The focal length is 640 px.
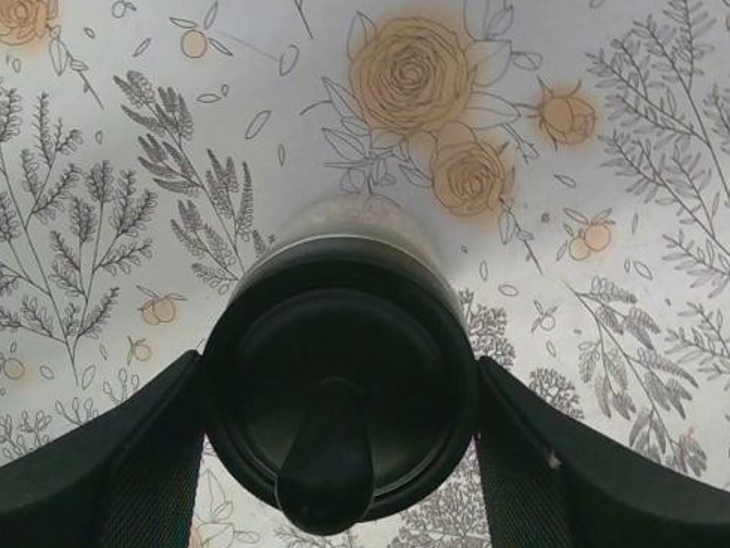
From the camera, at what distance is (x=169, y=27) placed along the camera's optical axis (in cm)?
22.3

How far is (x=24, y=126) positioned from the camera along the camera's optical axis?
23.2 centimetres

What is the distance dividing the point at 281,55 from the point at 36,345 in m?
0.149

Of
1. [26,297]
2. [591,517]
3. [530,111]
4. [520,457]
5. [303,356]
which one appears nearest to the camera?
[591,517]

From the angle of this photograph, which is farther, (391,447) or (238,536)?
(238,536)

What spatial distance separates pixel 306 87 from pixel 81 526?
0.598 feet

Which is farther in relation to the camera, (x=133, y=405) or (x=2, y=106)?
(x=2, y=106)

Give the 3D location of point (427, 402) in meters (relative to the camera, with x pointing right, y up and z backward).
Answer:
(0.013, -0.026, -0.132)

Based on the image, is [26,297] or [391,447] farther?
[26,297]

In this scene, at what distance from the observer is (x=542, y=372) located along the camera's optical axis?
251mm

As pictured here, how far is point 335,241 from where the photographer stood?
0.142m

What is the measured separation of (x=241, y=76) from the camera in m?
0.227

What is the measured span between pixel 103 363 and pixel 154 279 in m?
0.042

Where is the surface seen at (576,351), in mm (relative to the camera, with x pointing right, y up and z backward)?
(82, -30, -249)

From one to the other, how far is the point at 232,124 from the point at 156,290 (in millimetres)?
70

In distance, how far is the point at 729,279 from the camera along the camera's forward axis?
9.46 inches

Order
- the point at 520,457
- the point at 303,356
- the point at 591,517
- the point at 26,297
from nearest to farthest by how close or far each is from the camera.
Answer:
the point at 591,517 < the point at 520,457 < the point at 303,356 < the point at 26,297

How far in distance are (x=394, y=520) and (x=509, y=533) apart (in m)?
0.166

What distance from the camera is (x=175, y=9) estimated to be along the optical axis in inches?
8.72

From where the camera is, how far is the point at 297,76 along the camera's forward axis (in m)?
0.226

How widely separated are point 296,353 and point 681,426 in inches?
7.58

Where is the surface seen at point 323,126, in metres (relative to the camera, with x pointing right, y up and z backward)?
(-0.015, 0.053, -0.230)

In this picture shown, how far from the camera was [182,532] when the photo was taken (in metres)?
0.117
